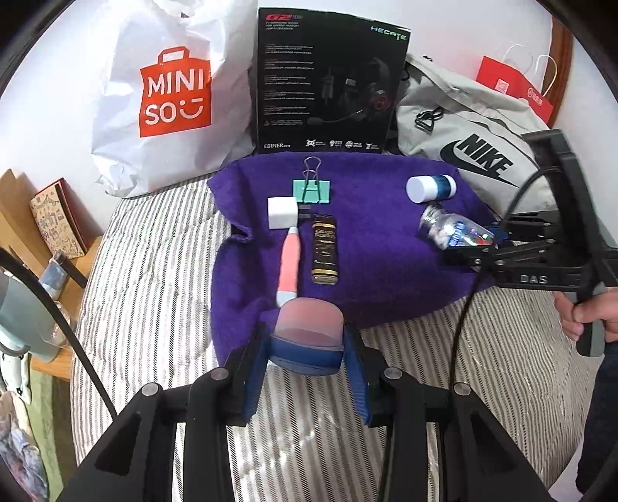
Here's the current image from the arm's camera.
Q: If I drew a straight line from the surface at x=449, y=303 to the surface at x=256, y=333, how long would it be?
A: Around 19.6cm.
Q: I need to know if the surface at x=256, y=333 is closer than 7.1cm to the camera.
A: no
Q: Next, the distance between the surface at x=310, y=199 and the surface at x=413, y=110.
A: Just about 25.6cm.
Q: The surface at x=216, y=303 and the surface at x=466, y=238: which is further from the camera?
A: the surface at x=466, y=238
Q: Give me the depth of the surface at x=449, y=303.
A: About 20.7cm.
Q: In this picture, how far from the camera is the surface at x=310, y=199?
A: I'd estimate 26.5cm.
Q: What's the spatial distance between the surface at x=216, y=303 and the surface at x=466, y=238?
A: They're about 21.7cm apart.
Q: Which is the more faraway one, the surface at x=177, y=368 or the surface at x=413, y=110?
A: The surface at x=413, y=110, by depth.
